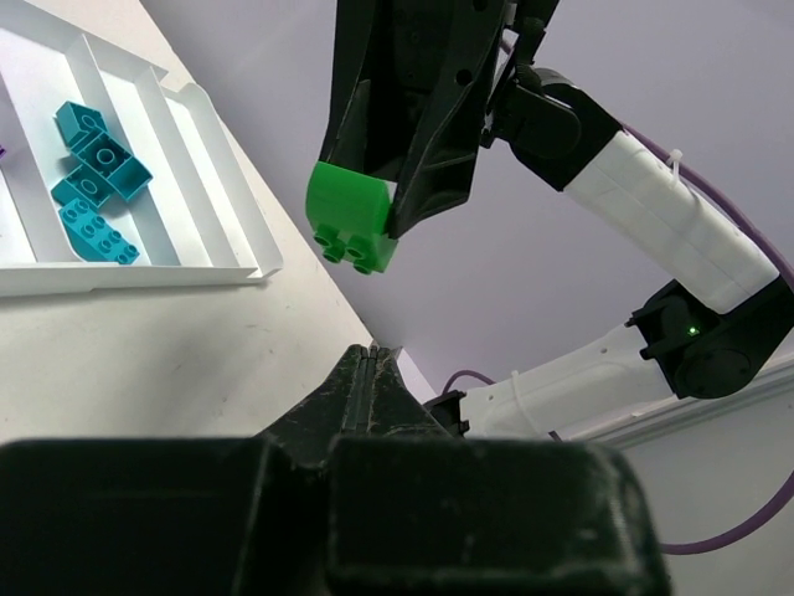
[request] Tell me how wide the green lego is. Tell me briefly.
[reply] My estimate is 3 centimeters.
